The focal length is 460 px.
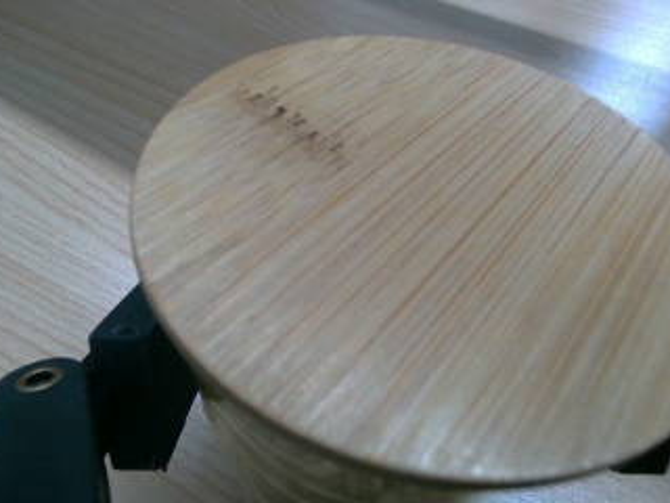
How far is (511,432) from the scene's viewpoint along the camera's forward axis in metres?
0.03

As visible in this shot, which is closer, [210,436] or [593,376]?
[593,376]

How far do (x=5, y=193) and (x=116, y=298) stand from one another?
6.6 cm

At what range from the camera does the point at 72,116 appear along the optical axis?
0.19 metres

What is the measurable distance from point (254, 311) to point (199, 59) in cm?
21.5

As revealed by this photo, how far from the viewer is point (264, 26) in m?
0.25

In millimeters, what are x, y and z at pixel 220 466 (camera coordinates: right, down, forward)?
(-27, 51, 107)

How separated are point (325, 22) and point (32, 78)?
150 mm

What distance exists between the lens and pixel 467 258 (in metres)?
0.04

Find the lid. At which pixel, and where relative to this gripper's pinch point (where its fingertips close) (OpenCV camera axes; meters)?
(430, 252), offset (0.002, -0.006, -0.068)

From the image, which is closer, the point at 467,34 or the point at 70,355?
the point at 70,355

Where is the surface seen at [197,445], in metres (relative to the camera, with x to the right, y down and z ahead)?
(-0.033, 0.047, 0.109)

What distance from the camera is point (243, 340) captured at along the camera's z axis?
0.121ft

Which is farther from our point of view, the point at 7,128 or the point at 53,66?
the point at 53,66

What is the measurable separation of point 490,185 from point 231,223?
0.03 meters

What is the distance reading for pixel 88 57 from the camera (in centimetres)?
21.6

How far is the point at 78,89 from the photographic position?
19.9cm

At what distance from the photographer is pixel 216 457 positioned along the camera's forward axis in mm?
108
